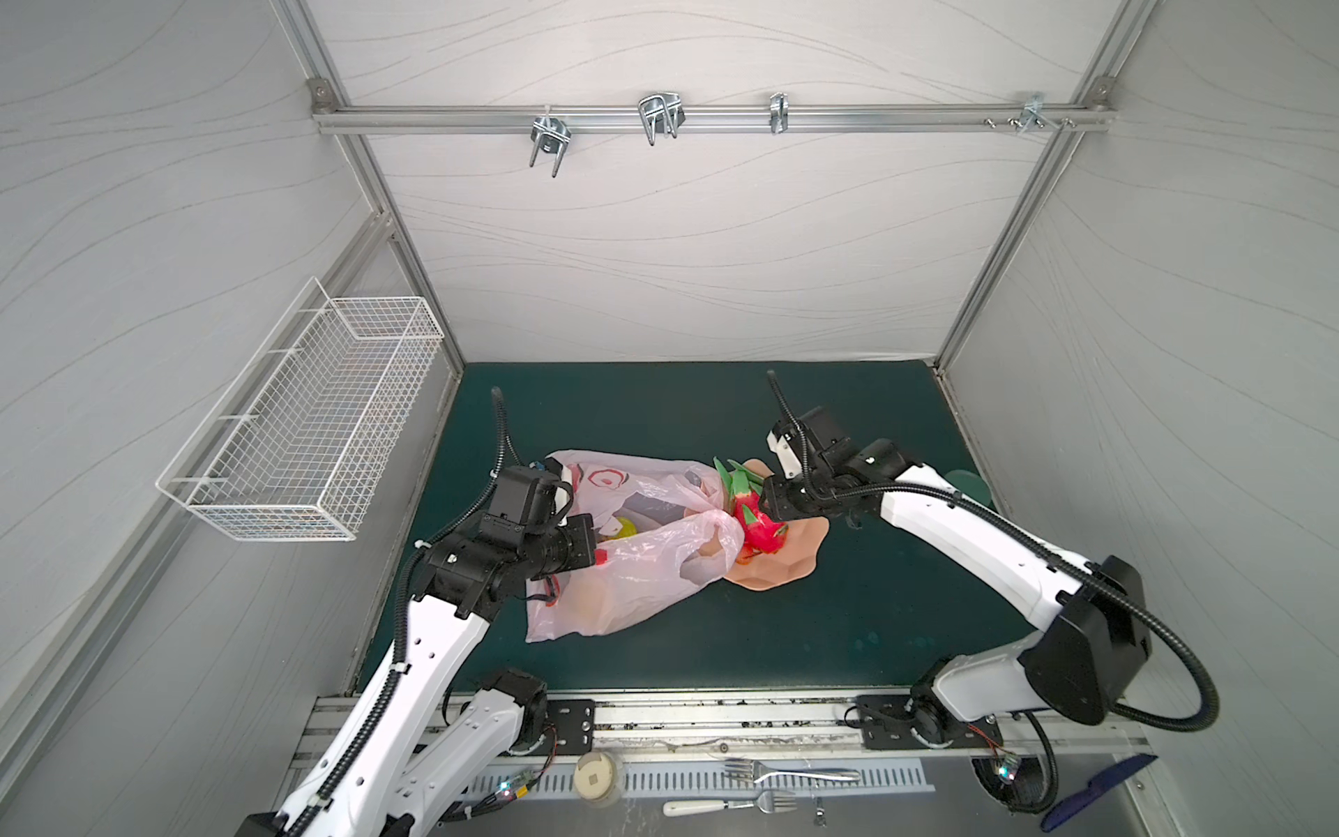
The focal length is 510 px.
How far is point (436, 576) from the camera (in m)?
0.476
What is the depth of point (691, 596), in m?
0.762
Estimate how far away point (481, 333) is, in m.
1.205
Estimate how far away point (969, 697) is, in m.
0.603
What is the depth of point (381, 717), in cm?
40.9
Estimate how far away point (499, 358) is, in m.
1.255
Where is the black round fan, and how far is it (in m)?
(1016, 780), 0.734 m
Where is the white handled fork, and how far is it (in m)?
(770, 801), 0.699 m
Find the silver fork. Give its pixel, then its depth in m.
(758, 772), 0.699 m
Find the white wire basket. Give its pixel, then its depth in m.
(333, 390), 0.759 m
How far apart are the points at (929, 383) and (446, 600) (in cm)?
114.0
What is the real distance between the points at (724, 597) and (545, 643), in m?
0.305
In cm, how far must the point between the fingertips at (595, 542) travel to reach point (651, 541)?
8.9
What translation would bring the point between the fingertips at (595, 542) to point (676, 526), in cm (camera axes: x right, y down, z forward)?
11.8, -2.9, -2.8
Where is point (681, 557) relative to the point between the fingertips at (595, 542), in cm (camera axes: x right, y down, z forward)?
12.4, 1.0, -4.1
